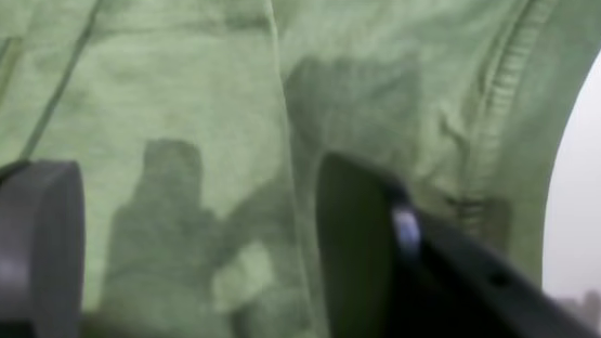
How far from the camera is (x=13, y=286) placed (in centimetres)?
7.5

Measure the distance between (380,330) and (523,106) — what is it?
13.7cm

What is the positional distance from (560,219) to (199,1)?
139 millimetres

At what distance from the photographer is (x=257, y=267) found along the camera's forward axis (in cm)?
20.3

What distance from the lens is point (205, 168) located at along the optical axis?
203 mm

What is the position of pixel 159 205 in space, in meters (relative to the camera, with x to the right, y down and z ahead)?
(-0.049, 0.013, 0.201)

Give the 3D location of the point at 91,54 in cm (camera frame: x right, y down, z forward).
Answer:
(-7.1, -3.9, 19.7)

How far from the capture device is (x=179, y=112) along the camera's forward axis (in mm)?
204

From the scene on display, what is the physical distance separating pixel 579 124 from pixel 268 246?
0.108 meters

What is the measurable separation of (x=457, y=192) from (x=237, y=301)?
0.081 metres

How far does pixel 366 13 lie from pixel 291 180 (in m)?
0.060

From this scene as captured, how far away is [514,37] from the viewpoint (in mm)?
210

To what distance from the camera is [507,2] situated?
8.34 inches

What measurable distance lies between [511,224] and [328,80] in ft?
0.247

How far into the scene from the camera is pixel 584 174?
0.211 m

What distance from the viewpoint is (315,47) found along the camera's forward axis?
0.680 ft

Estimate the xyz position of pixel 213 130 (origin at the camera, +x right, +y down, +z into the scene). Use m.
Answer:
(-0.031, -0.013, 0.204)

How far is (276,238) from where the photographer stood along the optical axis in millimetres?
204
